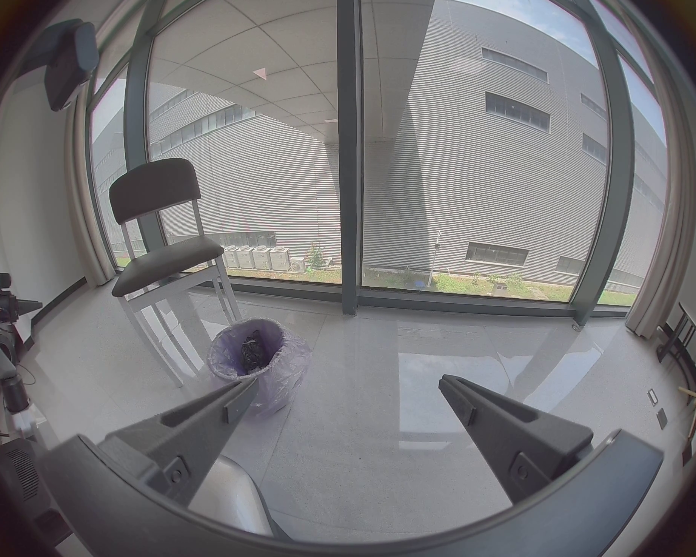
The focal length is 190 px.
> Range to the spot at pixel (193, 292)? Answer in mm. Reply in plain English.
I'd say 1107 mm.
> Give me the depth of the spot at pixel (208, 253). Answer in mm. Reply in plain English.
I'd estimate 532 mm.
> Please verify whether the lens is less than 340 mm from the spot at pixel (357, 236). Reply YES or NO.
NO.
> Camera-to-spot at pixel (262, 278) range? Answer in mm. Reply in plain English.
The depth is 1135 mm.
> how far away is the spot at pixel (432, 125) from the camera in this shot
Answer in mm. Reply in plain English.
632 mm from the camera.
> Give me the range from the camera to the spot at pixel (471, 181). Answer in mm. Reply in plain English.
The spot at pixel (471, 181) sits about 702 mm away.
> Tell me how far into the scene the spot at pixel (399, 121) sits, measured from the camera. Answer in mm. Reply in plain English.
About 651 mm.
